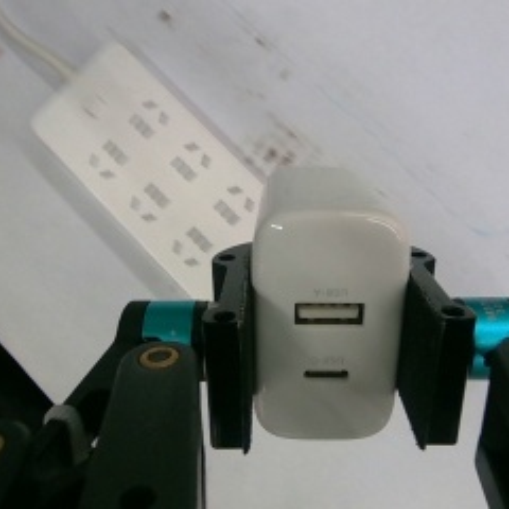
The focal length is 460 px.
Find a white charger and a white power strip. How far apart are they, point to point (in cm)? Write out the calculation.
White charger: pixel (331, 251), depth: about 8.9 cm
White power strip: pixel (134, 145), depth: about 31.0 cm
Offset in the image plane: about 12.6 cm
Depth offset = 31.0 - 8.9 = 22.1 cm
Straight-line distance = sqrt(offset in the image plane^2 + depth offset^2) = sqrt(12.6^2 + 22.1^2) = 25.4 cm
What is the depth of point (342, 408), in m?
0.10
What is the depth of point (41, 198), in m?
0.34
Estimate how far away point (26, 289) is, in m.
0.34
